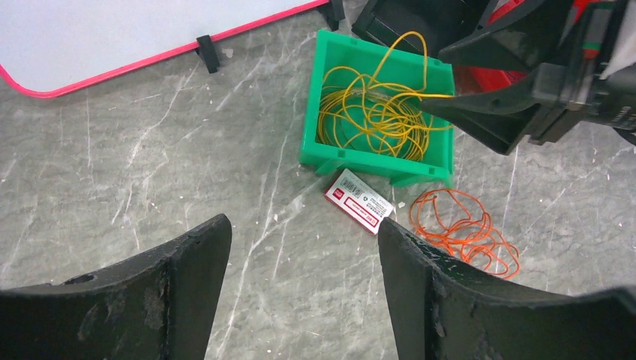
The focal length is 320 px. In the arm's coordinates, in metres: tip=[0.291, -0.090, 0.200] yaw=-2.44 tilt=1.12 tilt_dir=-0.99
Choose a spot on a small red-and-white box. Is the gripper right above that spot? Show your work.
Small red-and-white box: pixel (349, 193)
Going straight down, the gripper lands at: (264, 237)
Error right in the image: about 0.085 m
Error up in the image: about 0.048 m
Image right, in the arm's axes = (cos(yaw), sin(yaw)) = (cos(-2.44), sin(-2.44)) = (-0.764, -0.645)
Image up, in the arm's axes = (-sin(yaw), cos(yaw)) = (0.645, -0.764)
Move = error right * image right + error up * image up = 0.085 * (-0.764, -0.645) + 0.048 * (0.645, -0.764) = (-0.034, -0.091) m
Goal = tip + move = (0.291, -0.090) + (-0.034, -0.091) = (0.257, -0.181) m
Length of the move = sqrt((-0.034)^2 + (-0.091)^2) = 0.097 m
Lined up (within 0.02 m)? 0.097 >= 0.02, so no
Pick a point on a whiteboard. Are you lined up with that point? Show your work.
Whiteboard: pixel (73, 41)
Going straight down, the gripper lands at: (264, 237)
Error right in the image: about -0.182 m
Error up in the image: about 0.166 m
Image right, in the arm's axes = (cos(yaw), sin(yaw)) = (cos(-2.44), sin(-2.44)) = (-0.764, -0.645)
Image up, in the arm's axes = (-sin(yaw), cos(yaw)) = (0.645, -0.764)
Move = error right * image right + error up * image up = -0.182 * (-0.764, -0.645) + 0.166 * (0.645, -0.764) = (0.246, -0.009) m
Goal = tip + move = (0.291, -0.090) + (0.246, -0.009) = (0.537, -0.099) m
Length of the move = sqrt(0.246^2 + (-0.009)^2) = 0.246 m
Lined up (within 0.02 m)? 0.246 >= 0.02, so no
